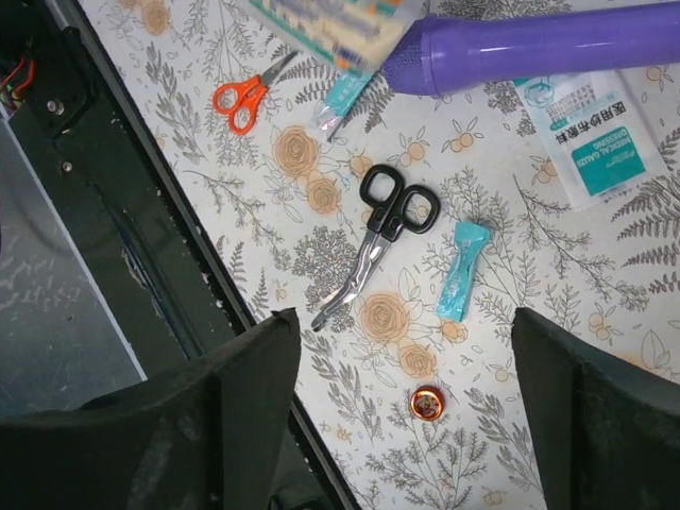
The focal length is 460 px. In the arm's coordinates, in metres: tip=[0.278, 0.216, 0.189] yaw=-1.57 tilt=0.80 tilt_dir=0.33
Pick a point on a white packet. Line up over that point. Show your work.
White packet: at (593, 130)
Where the gripper would land: (492, 253)
Gap right in the image: about 0.063 m
Gap up in the image: about 0.080 m
Image right, in the arm's axes = (cos(yaw), sin(yaw)) = (cos(-1.57), sin(-1.57)) = (0.001, -1.000)
Image up, in the arm's axes = (-sin(yaw), cos(yaw)) = (1.000, 0.001)
Move = gap right * image right + gap up * image up = 0.063 * (0.001, -1.000) + 0.080 * (1.000, 0.001) = (0.080, -0.063) m
New position = tip + move = (0.278, 0.216) + (0.080, -0.063) = (0.358, 0.153) m
Distance to move = sqrt(0.080^2 + (-0.063)^2) = 0.102 m
Lined up to begin with (within 0.02 m)? 0.102 >= 0.02, so no
